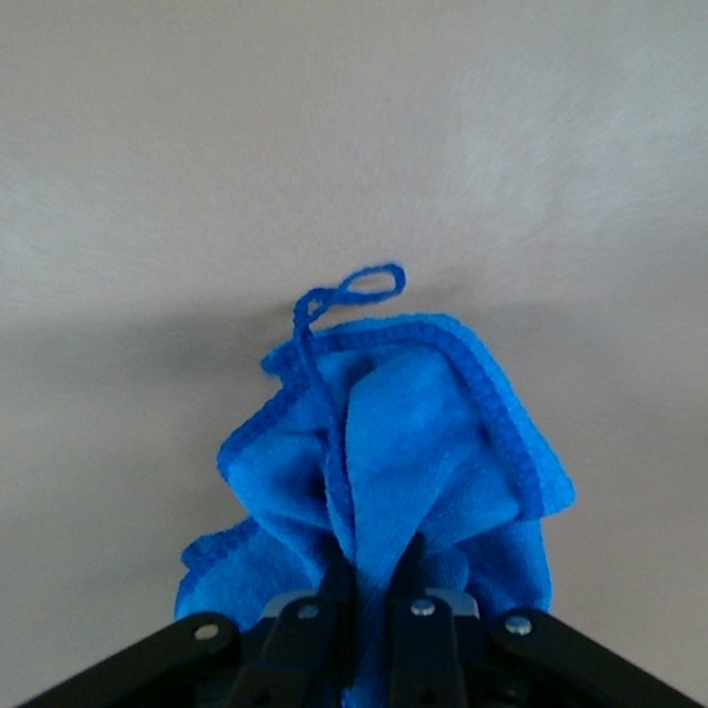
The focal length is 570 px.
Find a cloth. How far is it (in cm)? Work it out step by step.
Pixel: (394, 434)
Endpoints: (249, 420), (549, 578)
Size in the image = √((549 - 249)² + (578 - 420)²) = 339 px
Physical size ≈ 9.9 cm
Distance = focal length · physical size / size in the image = 570 · 9.9 / 339 = 16.6 cm
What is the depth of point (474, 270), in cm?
20.7
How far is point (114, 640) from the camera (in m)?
0.231
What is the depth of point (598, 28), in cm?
19.3
